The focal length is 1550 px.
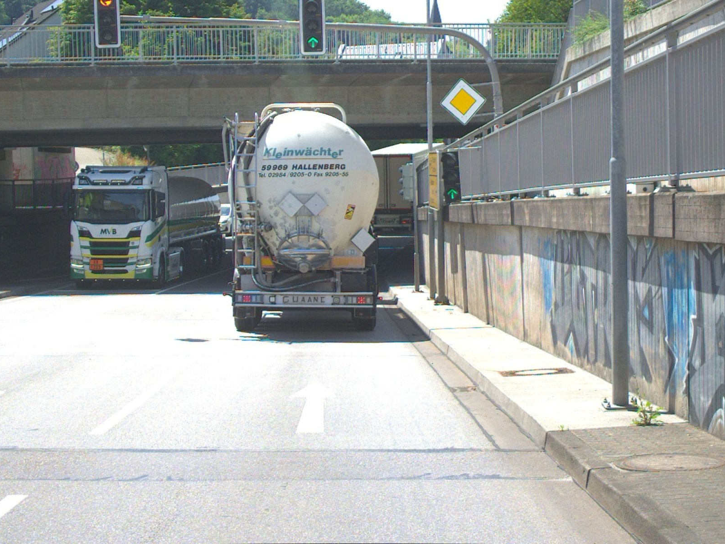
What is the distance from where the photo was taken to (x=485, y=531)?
8450 millimetres

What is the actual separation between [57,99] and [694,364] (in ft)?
124

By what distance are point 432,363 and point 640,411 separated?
25.9ft

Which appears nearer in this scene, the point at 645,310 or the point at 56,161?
the point at 645,310

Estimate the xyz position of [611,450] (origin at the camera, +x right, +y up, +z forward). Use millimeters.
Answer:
(1695, -1203, 10577)

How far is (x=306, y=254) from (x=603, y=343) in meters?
9.26

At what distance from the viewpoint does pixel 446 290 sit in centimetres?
3629

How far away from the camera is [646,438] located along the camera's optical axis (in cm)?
1116

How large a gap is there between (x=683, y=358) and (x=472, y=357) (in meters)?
7.72

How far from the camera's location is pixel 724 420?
1081 centimetres

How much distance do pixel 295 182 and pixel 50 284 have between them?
23.5 metres

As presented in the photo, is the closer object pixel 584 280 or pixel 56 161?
pixel 584 280

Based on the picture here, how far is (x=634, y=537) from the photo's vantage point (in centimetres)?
823

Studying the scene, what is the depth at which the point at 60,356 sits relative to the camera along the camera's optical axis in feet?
69.7

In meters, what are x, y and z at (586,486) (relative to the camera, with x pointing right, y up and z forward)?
(1.44, -1.37, 9.97)

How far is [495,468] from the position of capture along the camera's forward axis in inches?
425

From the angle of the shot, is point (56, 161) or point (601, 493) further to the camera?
point (56, 161)

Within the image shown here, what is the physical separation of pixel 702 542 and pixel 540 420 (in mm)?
5397

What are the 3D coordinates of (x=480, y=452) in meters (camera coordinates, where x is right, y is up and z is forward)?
(0.89, -1.34, 11.69)

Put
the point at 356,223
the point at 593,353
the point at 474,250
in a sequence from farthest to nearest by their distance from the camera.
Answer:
the point at 474,250 → the point at 356,223 → the point at 593,353

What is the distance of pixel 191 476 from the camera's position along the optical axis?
10389mm

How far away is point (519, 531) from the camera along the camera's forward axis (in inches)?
332

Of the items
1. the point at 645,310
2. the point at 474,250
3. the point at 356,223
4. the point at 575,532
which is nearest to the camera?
the point at 575,532
